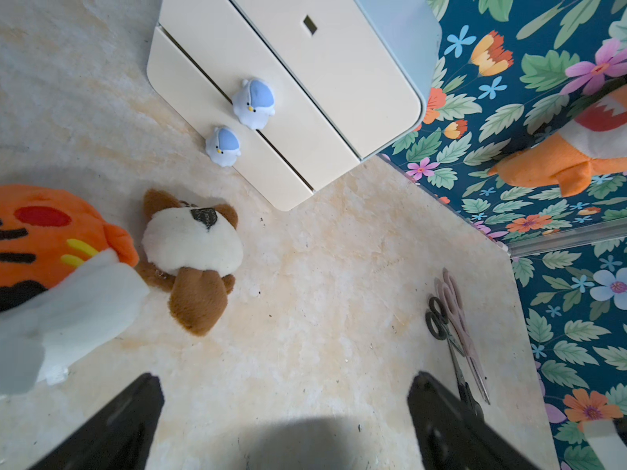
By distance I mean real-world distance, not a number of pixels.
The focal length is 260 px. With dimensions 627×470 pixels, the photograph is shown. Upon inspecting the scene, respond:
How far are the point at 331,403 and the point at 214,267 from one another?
0.589 ft

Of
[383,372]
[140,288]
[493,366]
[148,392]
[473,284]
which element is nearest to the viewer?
[148,392]

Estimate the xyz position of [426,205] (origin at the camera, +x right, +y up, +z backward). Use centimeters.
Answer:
(21.6, 5.5, -53.4)

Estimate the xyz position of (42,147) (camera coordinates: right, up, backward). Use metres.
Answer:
(-0.189, 0.057, -0.166)

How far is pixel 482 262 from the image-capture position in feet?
2.10

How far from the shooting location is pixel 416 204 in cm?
50.6

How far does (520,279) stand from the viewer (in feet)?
2.60

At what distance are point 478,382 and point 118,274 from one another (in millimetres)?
552

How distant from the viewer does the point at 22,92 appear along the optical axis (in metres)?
0.17

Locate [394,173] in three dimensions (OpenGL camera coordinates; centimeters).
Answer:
(14.0, 10.2, -48.3)

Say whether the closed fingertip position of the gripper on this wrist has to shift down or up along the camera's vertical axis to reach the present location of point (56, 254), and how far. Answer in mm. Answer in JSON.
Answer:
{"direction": "up", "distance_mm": 42}

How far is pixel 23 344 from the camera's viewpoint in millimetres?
93

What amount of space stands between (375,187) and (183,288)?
0.34m

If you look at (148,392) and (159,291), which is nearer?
(148,392)

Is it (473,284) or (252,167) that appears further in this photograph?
(473,284)

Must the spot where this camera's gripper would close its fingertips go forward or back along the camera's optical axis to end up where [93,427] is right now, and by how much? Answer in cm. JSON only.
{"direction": "back", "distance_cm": 3.2}

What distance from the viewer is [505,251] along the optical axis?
77.9 cm

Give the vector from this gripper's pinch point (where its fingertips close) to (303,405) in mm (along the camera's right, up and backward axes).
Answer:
(-2, -98, -149)

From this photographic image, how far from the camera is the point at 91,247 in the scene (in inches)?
5.02

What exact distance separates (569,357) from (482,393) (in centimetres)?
38.6

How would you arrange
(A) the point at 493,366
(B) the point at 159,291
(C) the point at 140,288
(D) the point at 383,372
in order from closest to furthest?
(C) the point at 140,288, (B) the point at 159,291, (D) the point at 383,372, (A) the point at 493,366

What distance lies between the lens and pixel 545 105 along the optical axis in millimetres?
421

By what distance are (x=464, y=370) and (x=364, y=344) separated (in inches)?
9.71

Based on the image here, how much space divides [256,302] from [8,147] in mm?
204

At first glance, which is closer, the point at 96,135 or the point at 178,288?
the point at 178,288

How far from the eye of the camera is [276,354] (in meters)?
0.24

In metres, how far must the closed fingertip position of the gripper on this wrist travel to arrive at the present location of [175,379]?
0.14
